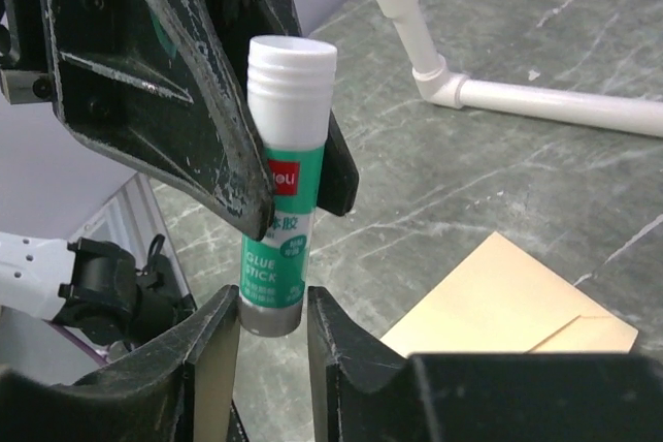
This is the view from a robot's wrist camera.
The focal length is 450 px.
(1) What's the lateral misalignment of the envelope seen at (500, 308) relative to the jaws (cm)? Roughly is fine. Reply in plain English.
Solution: About 17 centimetres to the right, I think.
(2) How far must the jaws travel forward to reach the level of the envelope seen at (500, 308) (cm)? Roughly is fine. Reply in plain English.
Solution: 11 centimetres more.
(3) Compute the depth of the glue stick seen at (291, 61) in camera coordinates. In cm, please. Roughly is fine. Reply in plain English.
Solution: That's 9 centimetres.
